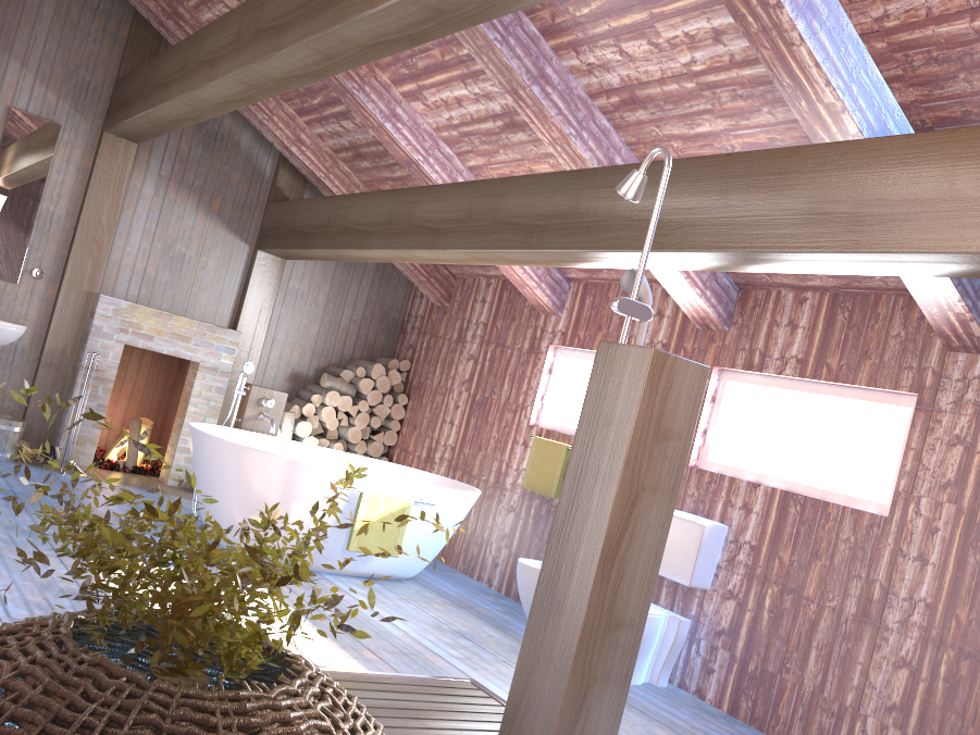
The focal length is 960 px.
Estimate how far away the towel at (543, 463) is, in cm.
639.0
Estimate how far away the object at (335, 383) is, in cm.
800.7
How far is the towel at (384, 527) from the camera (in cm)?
563.2
